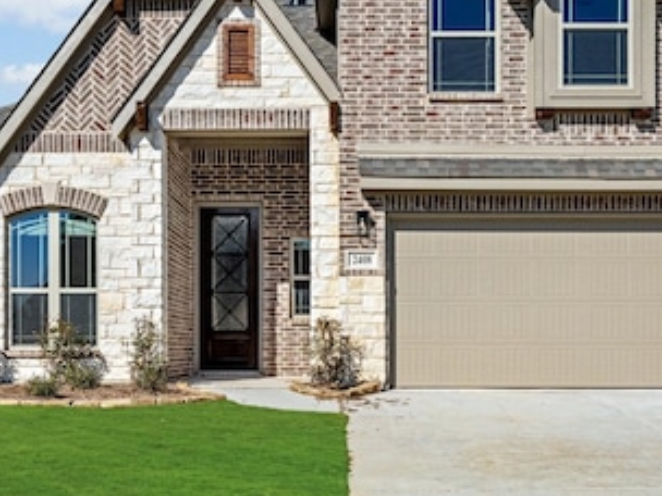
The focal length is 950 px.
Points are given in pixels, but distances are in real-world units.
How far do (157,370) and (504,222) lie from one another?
18.3 feet

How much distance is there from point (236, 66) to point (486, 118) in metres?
3.91

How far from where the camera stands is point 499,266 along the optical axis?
14.3m

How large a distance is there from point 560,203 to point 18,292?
8332 millimetres

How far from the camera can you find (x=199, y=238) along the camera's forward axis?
54.1ft

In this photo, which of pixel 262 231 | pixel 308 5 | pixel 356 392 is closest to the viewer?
pixel 356 392

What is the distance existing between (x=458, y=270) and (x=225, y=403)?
4.04 m

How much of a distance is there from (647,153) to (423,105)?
3471 millimetres

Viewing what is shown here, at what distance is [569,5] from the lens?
1415 centimetres

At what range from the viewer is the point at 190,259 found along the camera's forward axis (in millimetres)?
16162

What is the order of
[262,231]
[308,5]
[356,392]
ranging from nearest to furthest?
[356,392] < [262,231] < [308,5]

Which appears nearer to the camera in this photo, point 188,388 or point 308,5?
point 188,388

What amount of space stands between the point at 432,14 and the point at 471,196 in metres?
2.88

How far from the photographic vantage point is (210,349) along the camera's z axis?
16.8 m

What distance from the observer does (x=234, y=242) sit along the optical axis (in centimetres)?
1672

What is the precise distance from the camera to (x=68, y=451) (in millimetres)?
9290

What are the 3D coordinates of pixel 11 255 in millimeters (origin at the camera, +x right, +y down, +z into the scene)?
(-4873, 110, 14660)

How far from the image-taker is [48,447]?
9.55 m

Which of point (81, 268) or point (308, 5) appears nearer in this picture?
point (81, 268)

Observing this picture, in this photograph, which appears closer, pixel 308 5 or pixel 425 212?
pixel 425 212

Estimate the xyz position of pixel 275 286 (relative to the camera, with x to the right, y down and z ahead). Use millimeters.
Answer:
(-941, 641, 16246)

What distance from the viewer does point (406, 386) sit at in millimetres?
14503

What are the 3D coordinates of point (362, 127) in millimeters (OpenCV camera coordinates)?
(482, -1844, 14455)
